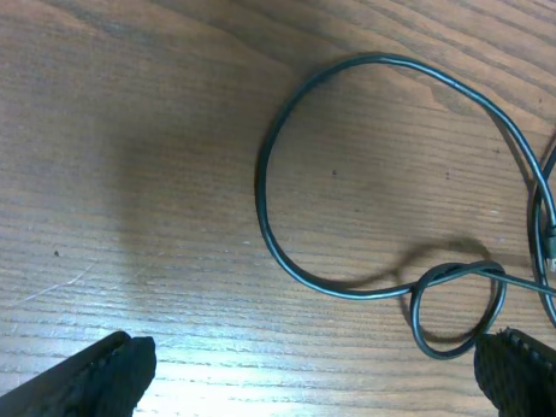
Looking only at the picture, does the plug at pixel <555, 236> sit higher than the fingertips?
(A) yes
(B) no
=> (A)
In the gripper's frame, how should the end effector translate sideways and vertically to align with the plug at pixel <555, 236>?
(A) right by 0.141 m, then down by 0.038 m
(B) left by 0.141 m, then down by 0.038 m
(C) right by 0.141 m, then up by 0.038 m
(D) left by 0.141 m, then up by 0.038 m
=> (A)
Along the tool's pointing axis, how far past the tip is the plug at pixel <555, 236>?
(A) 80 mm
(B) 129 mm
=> (B)
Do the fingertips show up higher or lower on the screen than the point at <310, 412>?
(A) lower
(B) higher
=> (B)
